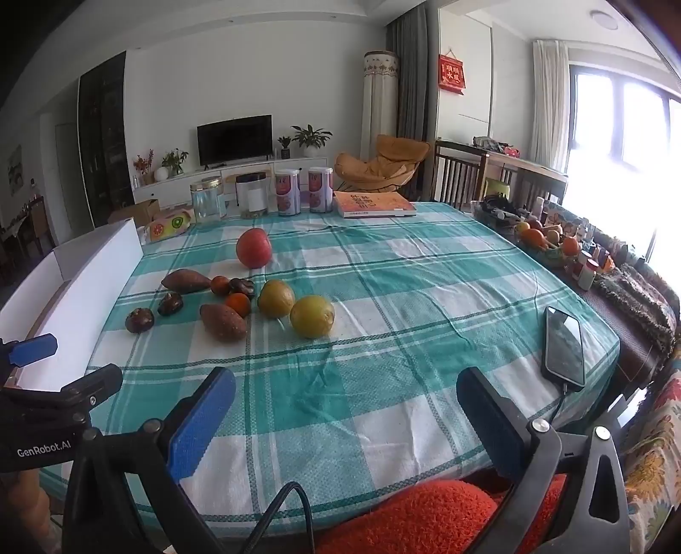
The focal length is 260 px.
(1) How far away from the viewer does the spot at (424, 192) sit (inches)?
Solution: 97.2
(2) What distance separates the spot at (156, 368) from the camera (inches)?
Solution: 9.8
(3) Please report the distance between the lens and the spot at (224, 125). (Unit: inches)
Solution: 88.0
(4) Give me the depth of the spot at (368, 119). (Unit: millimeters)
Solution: 2434
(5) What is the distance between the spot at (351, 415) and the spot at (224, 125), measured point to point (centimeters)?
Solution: 310.4
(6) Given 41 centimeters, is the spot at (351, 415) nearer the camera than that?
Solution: Yes.
